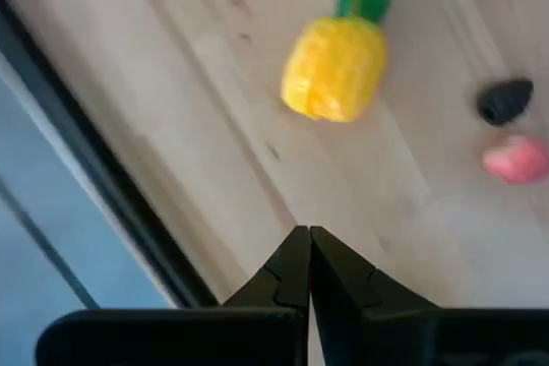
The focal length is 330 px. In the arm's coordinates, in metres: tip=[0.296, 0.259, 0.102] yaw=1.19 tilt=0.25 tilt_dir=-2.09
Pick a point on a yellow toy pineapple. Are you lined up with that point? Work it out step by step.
Yellow toy pineapple: pixel (337, 62)
Where the gripper would land: (343, 162)
Error right in the image ~ -0.003 m
Error up in the image ~ 0.060 m
Image right, in the arm's axes = (cos(yaw), sin(yaw)) = (cos(1.19), sin(1.19)) = (0.372, 0.928)
Image up, in the arm's axes = (-sin(yaw), cos(yaw)) = (-0.928, 0.372)
Move = error right * image right + error up * image up = -0.003 * (0.372, 0.928) + 0.060 * (-0.928, 0.372) = (-0.057, 0.020) m
Goal = tip + move = (0.296, 0.259) + (-0.057, 0.020) = (0.239, 0.279) m
Distance to move = sqrt((-0.057)**2 + 0.020**2) = 0.060 m
Lined up (within 0.02 m)? 0.060 >= 0.02, so no
